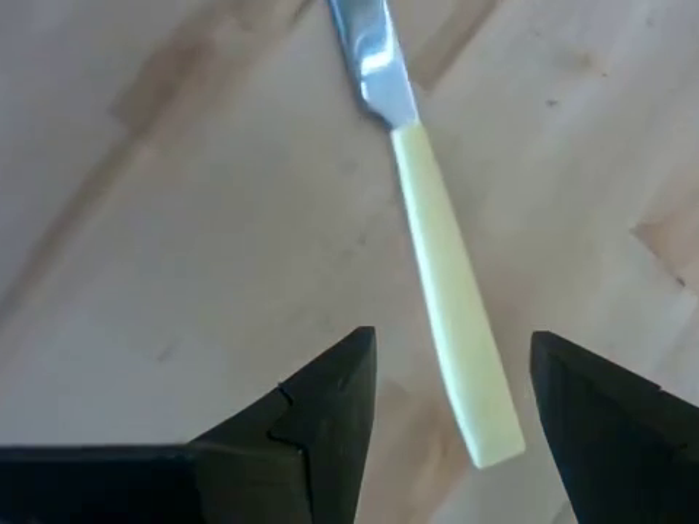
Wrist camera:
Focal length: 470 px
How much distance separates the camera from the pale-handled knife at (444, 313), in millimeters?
148
